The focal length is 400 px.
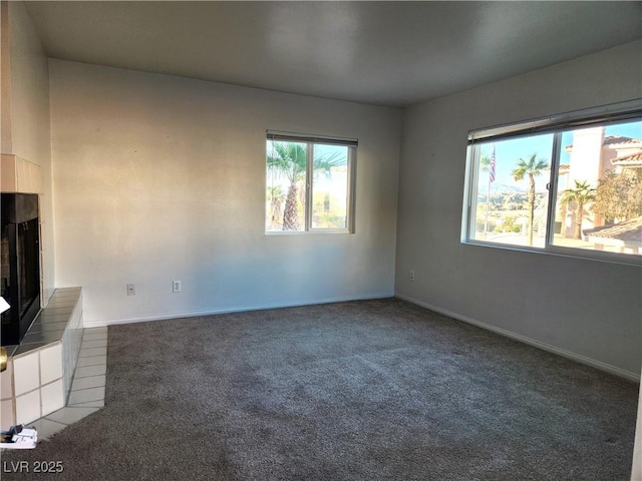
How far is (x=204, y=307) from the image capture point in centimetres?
418

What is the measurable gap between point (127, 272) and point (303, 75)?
8.15 feet

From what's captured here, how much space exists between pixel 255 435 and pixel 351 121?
364 cm

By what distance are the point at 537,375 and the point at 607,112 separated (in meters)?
1.99

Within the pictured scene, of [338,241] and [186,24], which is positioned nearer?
[186,24]

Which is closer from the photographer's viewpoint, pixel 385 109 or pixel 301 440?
pixel 301 440

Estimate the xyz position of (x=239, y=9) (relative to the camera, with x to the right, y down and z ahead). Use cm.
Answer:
(-50, -141, 244)

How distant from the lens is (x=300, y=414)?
2.28 meters

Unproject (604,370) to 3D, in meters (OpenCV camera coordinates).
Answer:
(2.11, 0.97, 2.99)

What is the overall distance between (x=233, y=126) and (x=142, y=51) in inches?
43.8

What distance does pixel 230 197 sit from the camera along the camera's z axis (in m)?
4.18

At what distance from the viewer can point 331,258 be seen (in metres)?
4.79

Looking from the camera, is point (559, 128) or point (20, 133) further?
point (559, 128)

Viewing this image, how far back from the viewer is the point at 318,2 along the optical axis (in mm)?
2322

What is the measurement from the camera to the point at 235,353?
3.17 meters

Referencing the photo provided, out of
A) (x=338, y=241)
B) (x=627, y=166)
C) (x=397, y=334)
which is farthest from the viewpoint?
(x=338, y=241)

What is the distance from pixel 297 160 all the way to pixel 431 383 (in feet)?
9.24

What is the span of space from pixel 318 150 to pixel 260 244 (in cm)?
128

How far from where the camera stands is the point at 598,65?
2.98m

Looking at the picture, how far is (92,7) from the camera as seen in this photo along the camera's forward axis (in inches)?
98.0

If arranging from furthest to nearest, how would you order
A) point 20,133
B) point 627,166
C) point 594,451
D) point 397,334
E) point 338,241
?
point 338,241, point 397,334, point 627,166, point 20,133, point 594,451

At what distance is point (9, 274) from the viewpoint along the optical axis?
7.32 ft

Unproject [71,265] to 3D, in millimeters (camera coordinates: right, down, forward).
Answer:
(-2257, 223, 3631)
